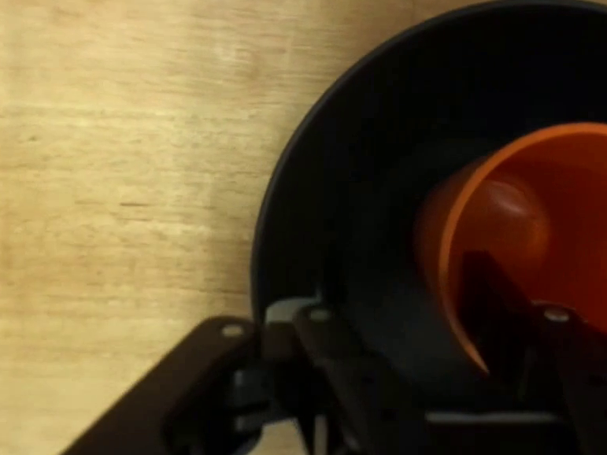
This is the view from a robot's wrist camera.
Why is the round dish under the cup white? It isn't white; it's black.
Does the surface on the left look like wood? Yes, it does.
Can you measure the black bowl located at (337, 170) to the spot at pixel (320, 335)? 10.3 cm
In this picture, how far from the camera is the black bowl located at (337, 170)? 21.1 cm
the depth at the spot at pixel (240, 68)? 24.0 cm
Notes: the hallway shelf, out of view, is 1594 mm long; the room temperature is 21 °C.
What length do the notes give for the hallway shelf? The notes say the hallway shelf is 1594 mm long.
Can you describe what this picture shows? An orange cup lies tipped in a round black dish on a light wooden surface, with dark gripper parts along the bottom edge.
